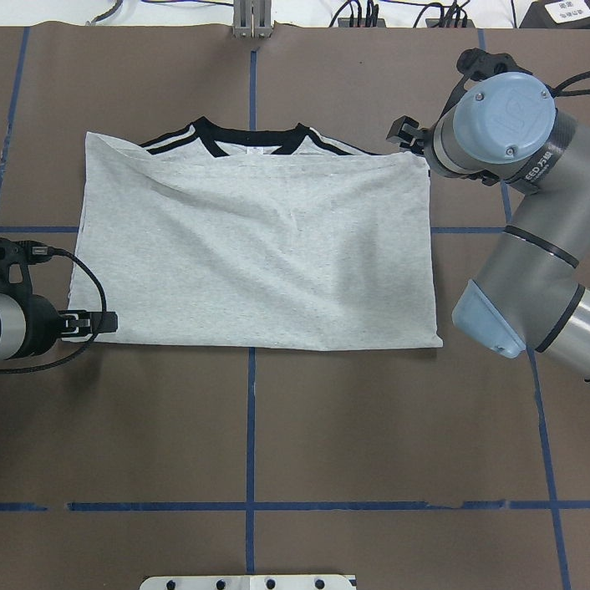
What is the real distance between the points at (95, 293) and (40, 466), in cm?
24.5
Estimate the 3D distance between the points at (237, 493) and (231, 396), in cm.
12.8
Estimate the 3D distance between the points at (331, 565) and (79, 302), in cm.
49.1
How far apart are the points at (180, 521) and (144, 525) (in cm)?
4.6
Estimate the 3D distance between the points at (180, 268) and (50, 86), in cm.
40.6
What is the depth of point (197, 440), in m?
0.788
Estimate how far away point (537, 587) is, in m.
0.730
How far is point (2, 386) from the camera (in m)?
0.808
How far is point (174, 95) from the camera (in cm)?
98.6
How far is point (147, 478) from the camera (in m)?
0.766
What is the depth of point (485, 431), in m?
0.793
